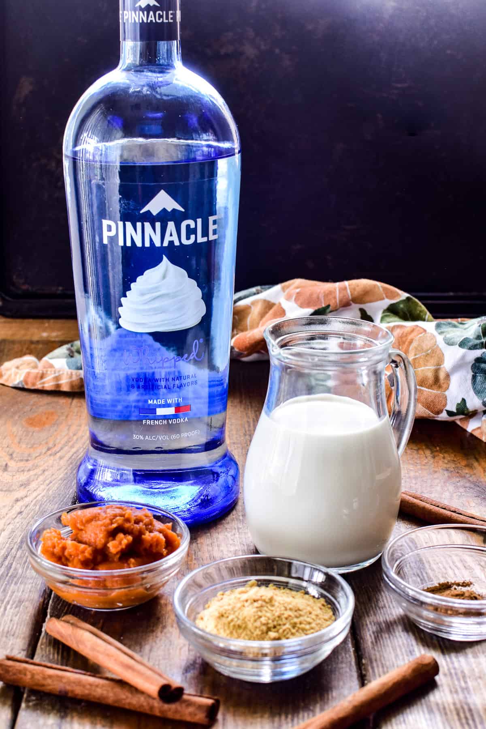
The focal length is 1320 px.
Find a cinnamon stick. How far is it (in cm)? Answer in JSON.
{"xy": [114, 658], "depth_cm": 55.4}
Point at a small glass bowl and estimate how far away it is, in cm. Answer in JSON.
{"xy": [262, 651], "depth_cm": 54.4}
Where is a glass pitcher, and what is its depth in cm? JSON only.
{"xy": [329, 443], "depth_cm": 61.0}
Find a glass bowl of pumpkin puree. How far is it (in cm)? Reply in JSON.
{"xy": [107, 553], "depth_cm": 59.8}
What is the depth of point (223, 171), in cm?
66.6
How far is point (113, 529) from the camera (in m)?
0.600
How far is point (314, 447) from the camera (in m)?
0.611
